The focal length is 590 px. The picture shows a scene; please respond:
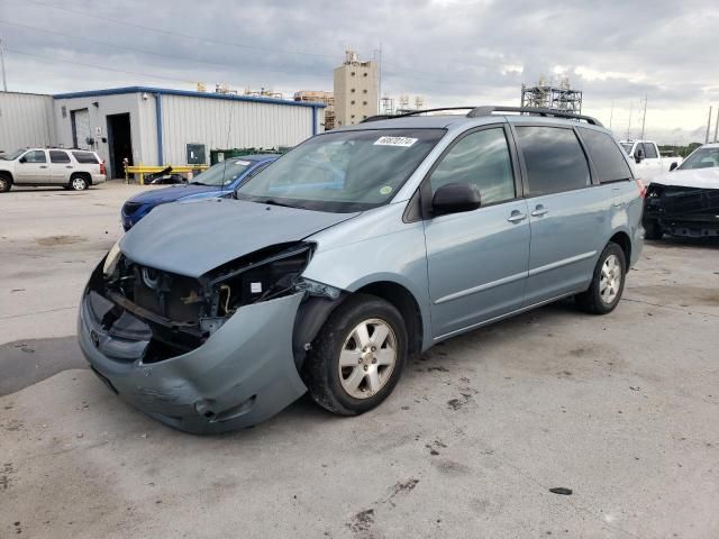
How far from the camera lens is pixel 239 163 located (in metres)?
10.2

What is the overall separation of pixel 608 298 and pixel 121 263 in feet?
14.1

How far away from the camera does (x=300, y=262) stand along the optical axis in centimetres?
314

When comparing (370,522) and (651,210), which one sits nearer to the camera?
(370,522)

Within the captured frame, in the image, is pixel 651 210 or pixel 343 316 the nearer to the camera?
pixel 343 316

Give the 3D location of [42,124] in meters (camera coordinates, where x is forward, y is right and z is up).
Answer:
(32.09, -17.36, 7.96)

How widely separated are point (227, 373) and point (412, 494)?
3.46 feet

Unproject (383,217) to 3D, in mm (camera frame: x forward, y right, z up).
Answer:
(3502, 144, 312)

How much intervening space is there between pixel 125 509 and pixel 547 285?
3.45 metres

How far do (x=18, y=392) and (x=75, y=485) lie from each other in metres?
1.36

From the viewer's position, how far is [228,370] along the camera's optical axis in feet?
9.41

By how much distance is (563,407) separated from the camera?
3.67m

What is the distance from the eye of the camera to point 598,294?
5.43 m

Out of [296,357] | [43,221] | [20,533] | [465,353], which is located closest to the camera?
[20,533]

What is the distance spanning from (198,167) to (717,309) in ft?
85.2

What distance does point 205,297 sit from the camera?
301 cm

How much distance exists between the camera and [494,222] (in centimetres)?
411

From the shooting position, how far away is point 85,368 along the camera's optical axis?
165 inches

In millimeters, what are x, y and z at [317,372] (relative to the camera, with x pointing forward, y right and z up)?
(3195, -229, -560)

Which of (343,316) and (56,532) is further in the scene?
(343,316)

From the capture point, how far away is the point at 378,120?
16.4ft

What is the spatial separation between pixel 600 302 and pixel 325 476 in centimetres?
362

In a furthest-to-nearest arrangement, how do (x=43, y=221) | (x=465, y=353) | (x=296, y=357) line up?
1. (x=43, y=221)
2. (x=465, y=353)
3. (x=296, y=357)
